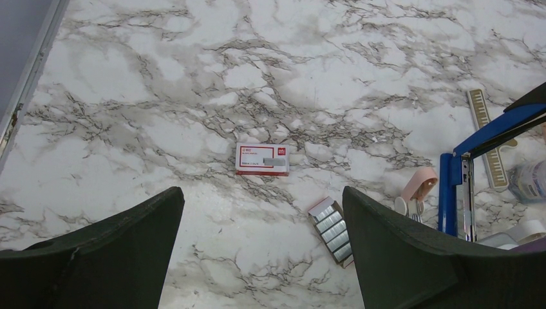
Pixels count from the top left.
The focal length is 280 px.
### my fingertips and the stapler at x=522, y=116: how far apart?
0.302 m

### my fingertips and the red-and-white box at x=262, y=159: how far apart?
0.203 m

